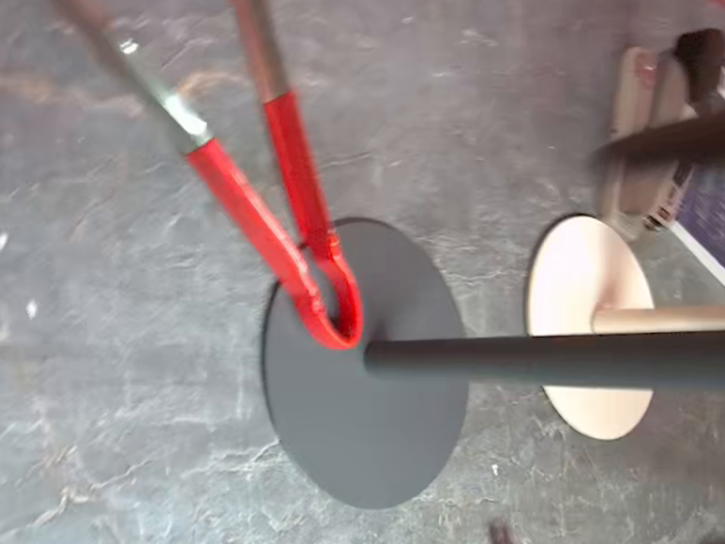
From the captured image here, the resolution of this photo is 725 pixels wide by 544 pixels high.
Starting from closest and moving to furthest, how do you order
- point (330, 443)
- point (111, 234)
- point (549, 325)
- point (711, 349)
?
point (711, 349), point (111, 234), point (330, 443), point (549, 325)

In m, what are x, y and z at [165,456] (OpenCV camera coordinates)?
(-0.088, 0.077, 0.273)

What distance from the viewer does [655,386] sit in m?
0.25

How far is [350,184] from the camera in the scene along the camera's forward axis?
1.181ft

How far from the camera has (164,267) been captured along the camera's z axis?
0.918 ft

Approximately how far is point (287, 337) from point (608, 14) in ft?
1.30

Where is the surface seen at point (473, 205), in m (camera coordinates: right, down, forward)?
(0.063, -0.040, 0.426)

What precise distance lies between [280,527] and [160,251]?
0.448 ft

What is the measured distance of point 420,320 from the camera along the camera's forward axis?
0.38m

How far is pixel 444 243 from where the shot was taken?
40.5 centimetres

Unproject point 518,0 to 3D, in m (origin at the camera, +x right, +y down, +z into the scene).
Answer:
(0.104, -0.182, 0.482)

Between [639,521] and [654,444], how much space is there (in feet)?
0.18

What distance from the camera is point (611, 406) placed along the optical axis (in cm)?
48.9

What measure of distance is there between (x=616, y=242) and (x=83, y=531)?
411 millimetres

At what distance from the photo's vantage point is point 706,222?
1.945 feet

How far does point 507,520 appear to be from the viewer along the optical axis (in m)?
0.41

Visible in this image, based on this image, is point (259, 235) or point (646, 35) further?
point (646, 35)

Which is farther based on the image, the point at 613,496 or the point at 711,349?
the point at 613,496

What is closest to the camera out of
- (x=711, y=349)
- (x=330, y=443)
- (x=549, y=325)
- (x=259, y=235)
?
(x=711, y=349)

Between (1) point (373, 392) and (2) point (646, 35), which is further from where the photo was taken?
(2) point (646, 35)

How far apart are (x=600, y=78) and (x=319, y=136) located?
0.928 feet

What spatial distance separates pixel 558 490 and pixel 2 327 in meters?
0.35

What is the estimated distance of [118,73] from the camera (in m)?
0.27
